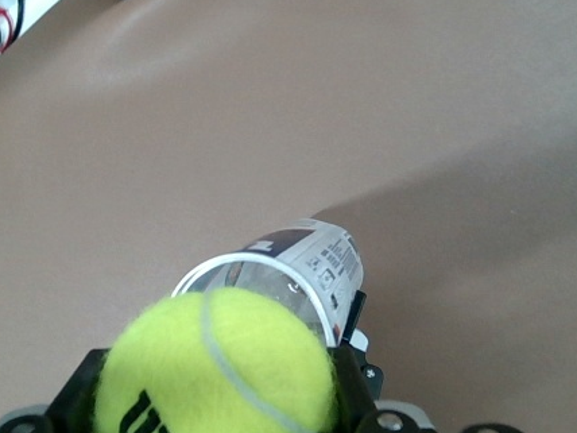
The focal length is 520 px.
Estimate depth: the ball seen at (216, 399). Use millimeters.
113 millimeters
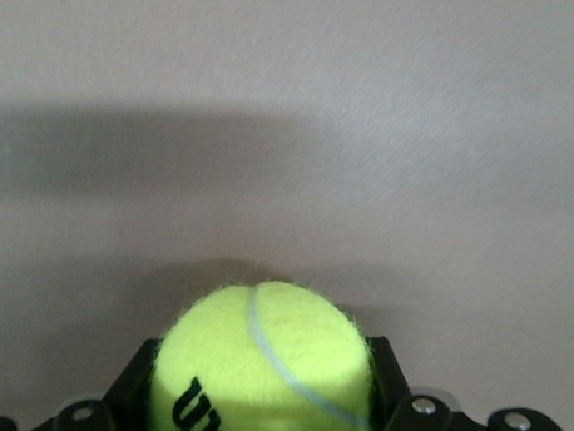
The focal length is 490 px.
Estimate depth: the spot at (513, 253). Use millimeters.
181 millimeters
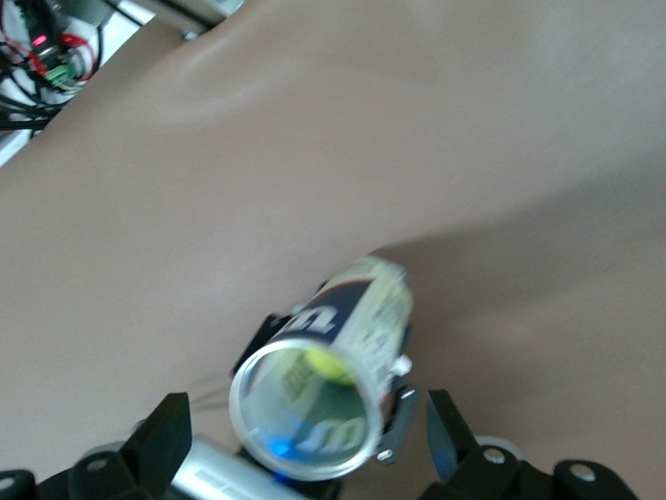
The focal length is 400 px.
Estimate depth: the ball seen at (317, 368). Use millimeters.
269 millimeters
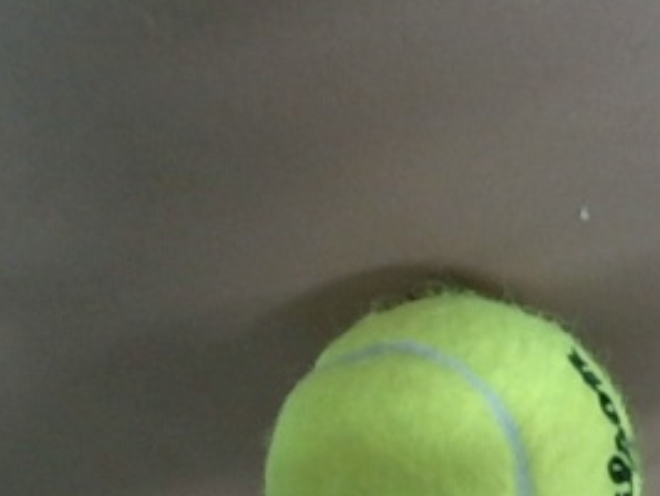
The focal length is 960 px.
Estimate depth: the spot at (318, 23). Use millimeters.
168 millimeters
